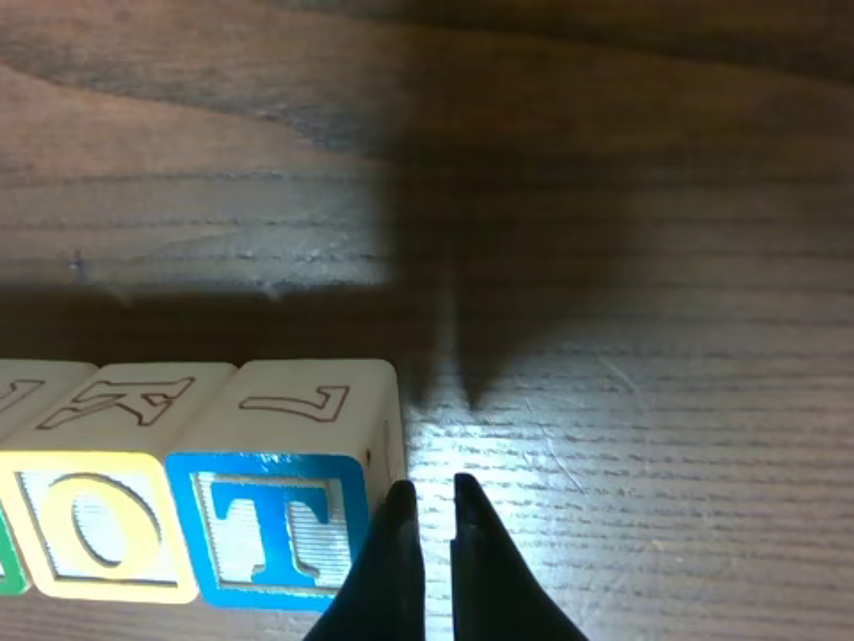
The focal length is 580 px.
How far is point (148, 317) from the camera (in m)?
0.11
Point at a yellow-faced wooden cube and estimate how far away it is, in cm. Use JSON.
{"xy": [79, 465], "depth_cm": 8.6}
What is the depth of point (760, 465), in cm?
10.6
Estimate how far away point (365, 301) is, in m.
0.10
